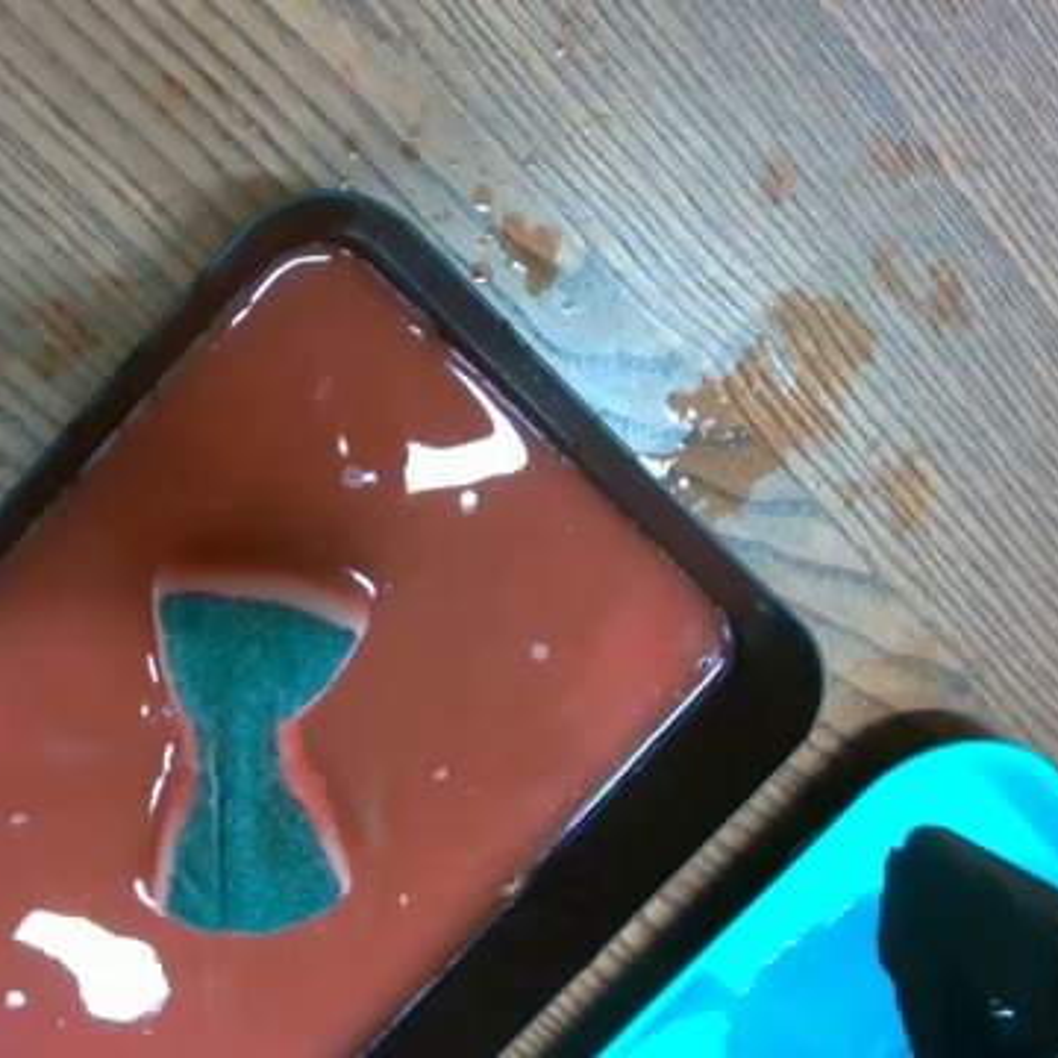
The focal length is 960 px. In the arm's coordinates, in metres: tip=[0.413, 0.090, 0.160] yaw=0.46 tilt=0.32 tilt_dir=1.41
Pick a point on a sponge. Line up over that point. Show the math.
Sponge: pixel (260, 633)
Where the gripper would land: (304, 539)
Gap right in the image: about -0.013 m
Gap up in the image: about -0.017 m
Image right, in the arm's axes = (cos(yaw), sin(yaw)) = (cos(0.46), sin(0.46)) = (0.896, 0.444)
Image up, in the arm's axes = (-sin(yaw), cos(yaw)) = (-0.444, 0.896)
Move = gap right * image right + gap up * image up = -0.013 * (0.896, 0.444) + (-0.017) * (-0.444, 0.896) = (-0.004, -0.021) m
New position = tip + move = (0.413, 0.090) + (-0.004, -0.021) = (0.409, 0.069) m
Length of the move = sqrt((-0.004)^2 + (-0.021)^2) = 0.021 m
Already lined up (within 0.02 m)? 0.021 >= 0.02, so no
